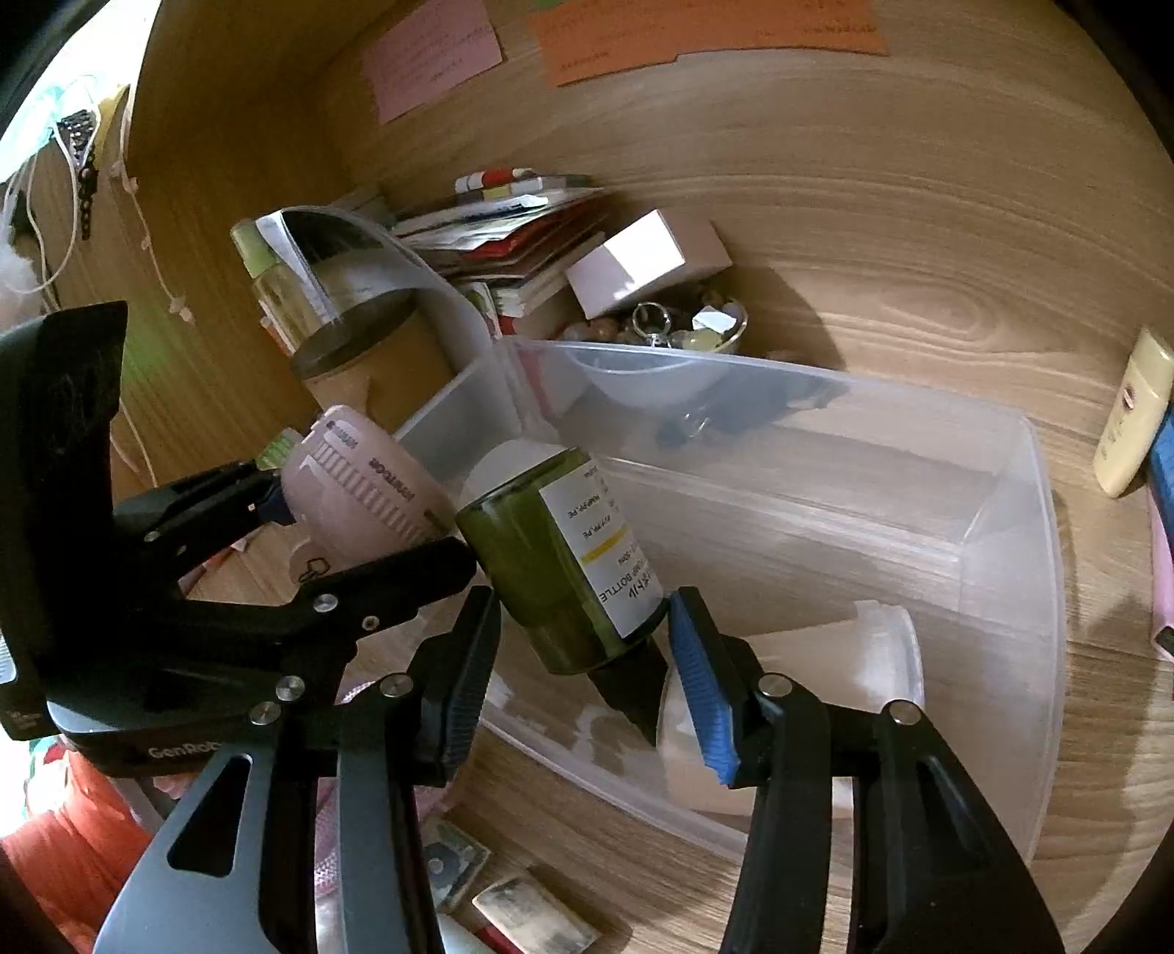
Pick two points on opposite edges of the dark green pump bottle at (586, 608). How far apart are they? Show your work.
Real size ≈ 3.6 cm
Opposite edges: (530, 641), (652, 571)
Size in pixels = sqrt((652 - 530)^2 + (641 - 571)^2) = 141 px
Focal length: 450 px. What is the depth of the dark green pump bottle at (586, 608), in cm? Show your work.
Depth = focal length * real size / size in pixels = 450 * 3.6 / 141 = 11.5 cm
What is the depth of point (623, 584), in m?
0.109
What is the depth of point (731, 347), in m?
0.226
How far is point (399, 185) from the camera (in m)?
0.330
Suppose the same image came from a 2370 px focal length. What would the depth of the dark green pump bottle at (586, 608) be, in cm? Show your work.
Depth = focal length * real size / size in pixels = 2370 * 3.6 / 141 = 60.5 cm
